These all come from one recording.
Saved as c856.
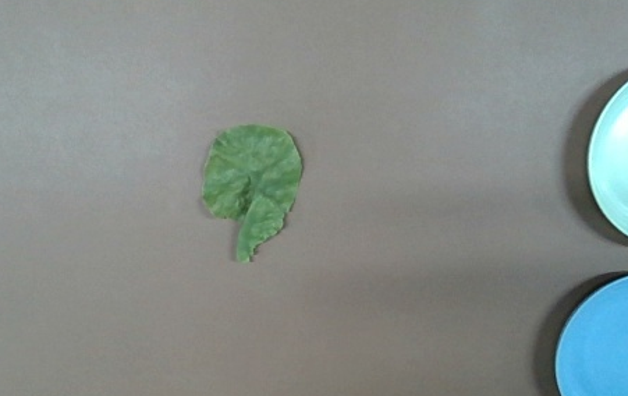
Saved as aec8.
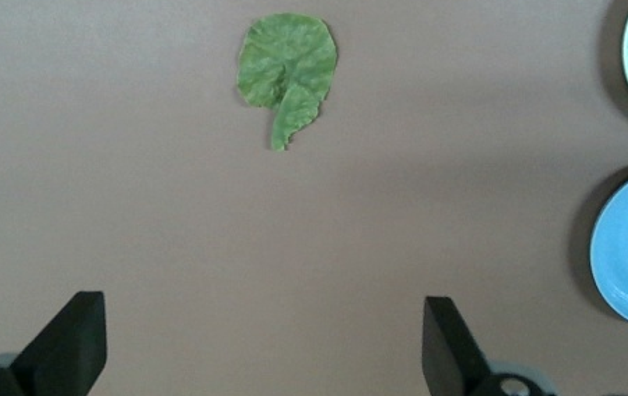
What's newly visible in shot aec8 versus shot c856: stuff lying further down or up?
down
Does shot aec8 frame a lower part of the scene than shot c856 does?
yes
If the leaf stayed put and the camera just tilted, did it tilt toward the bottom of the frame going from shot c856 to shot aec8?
yes
